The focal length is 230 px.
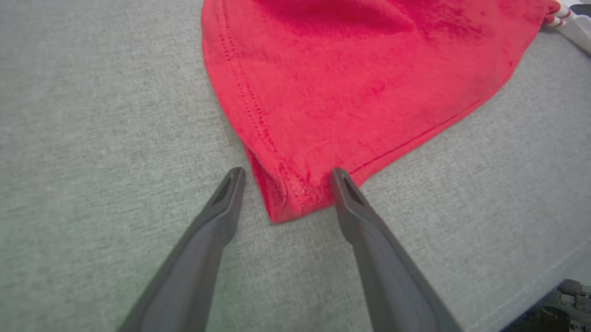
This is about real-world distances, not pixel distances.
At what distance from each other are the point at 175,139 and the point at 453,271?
14.4 centimetres

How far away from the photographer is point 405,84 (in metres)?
0.135

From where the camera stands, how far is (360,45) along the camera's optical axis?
143mm

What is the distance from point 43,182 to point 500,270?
0.214 meters

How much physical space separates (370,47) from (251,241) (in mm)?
134

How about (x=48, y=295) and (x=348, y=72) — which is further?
(x=348, y=72)

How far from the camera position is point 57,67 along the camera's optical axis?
4.47 inches

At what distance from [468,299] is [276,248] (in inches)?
3.63

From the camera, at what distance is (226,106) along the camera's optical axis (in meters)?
0.112

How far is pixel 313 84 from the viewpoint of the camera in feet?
0.419

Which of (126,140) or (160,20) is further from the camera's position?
(160,20)

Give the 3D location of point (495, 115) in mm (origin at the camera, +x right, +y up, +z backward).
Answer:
(128, 28, -139)

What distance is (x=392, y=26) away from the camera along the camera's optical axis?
0.488 feet

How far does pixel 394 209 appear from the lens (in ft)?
0.360

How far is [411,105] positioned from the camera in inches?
5.08

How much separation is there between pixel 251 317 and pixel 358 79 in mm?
130

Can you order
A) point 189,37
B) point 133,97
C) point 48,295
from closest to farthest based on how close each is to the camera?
point 48,295
point 133,97
point 189,37

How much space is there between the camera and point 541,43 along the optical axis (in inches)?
7.10

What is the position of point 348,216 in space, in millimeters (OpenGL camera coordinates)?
(19, -20, -80)

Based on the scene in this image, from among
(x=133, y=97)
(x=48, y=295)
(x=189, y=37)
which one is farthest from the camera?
(x=189, y=37)

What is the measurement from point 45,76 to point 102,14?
0.053m

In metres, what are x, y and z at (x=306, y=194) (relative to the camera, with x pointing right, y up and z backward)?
(0.005, -0.016, -0.103)

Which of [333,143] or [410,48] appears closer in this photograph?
[333,143]
